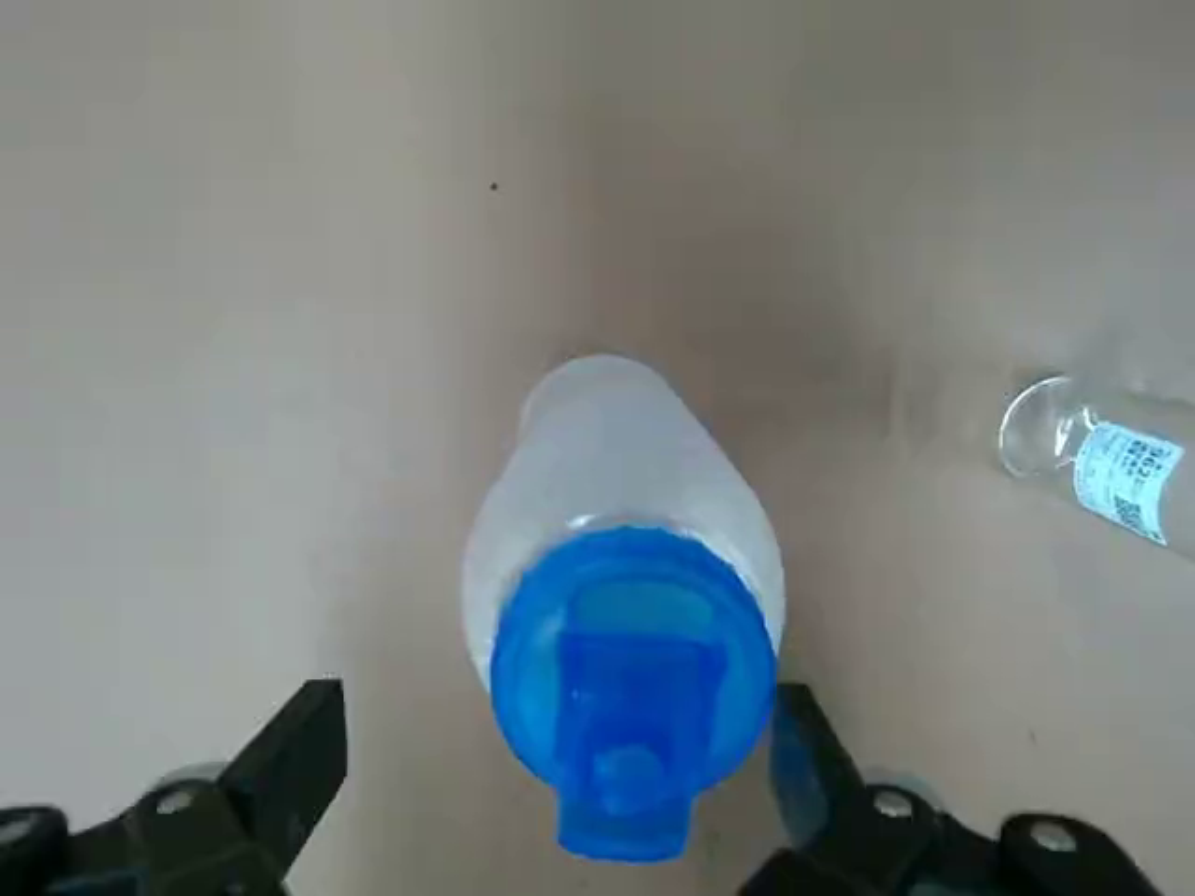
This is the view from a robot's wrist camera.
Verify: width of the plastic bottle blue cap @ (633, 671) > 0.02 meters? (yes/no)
Yes
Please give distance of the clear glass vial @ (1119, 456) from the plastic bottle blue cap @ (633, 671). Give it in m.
0.29
